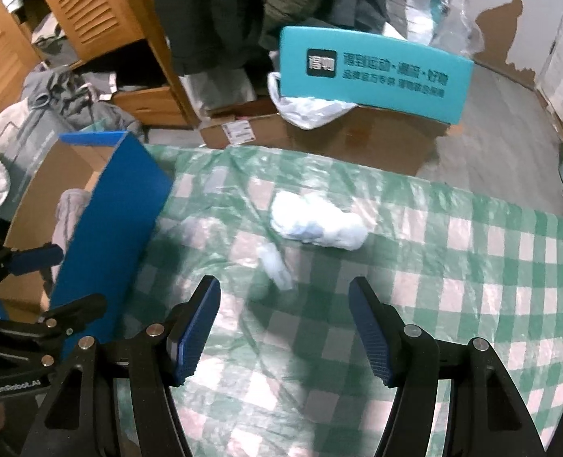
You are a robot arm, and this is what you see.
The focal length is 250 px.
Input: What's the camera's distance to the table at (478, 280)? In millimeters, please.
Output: Estimated at 214 mm.
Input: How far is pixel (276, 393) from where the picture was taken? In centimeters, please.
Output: Roughly 20.7 cm from the viewpoint.
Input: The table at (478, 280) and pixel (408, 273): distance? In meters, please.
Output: 0.092 m or so.
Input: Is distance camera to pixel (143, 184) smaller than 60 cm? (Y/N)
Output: Y.
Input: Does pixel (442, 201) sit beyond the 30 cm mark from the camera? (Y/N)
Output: N.
